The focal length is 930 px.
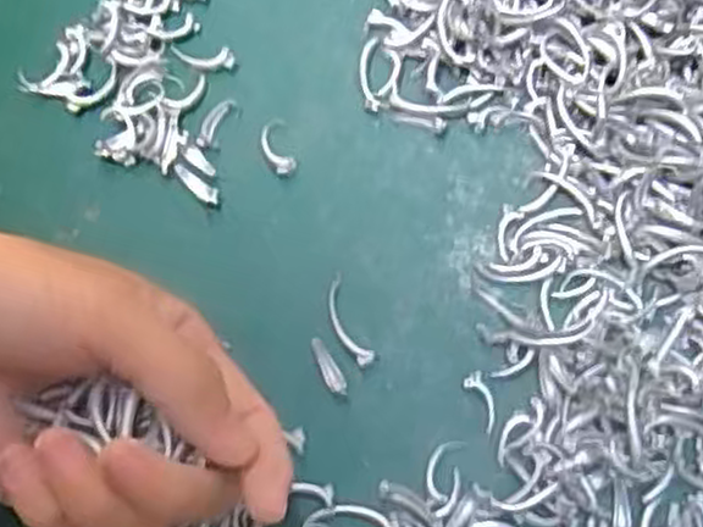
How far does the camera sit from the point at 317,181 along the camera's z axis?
33.9 centimetres

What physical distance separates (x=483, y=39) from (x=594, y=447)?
150 mm

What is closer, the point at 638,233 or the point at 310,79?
the point at 638,233

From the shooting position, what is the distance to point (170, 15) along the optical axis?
0.357 meters

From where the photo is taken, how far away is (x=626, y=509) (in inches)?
11.53

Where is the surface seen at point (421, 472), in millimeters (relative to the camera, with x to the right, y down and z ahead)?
(23, 68, 302)

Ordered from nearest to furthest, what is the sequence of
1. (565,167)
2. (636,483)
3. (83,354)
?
(83,354) < (636,483) < (565,167)

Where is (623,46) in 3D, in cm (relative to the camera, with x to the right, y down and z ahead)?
(9.8, -7.8, 33.0)

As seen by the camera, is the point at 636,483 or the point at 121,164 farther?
the point at 121,164

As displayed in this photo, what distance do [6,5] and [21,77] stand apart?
0.036m

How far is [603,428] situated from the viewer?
29.6 centimetres

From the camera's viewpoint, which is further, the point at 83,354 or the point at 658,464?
the point at 658,464

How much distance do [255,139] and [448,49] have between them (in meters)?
0.079

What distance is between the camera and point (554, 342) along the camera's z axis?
30.7cm

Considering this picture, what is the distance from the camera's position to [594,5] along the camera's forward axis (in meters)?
0.344

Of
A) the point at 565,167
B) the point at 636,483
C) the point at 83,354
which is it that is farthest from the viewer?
the point at 565,167

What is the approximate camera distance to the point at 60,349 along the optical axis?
239 mm

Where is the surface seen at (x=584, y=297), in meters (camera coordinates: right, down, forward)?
(0.080, 0.012, 0.317)

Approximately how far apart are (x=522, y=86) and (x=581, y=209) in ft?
0.170

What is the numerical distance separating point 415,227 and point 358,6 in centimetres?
9.3

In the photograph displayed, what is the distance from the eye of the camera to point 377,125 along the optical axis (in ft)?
1.131

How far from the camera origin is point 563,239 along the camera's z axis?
324 mm

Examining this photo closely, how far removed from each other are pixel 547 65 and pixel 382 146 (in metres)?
0.068
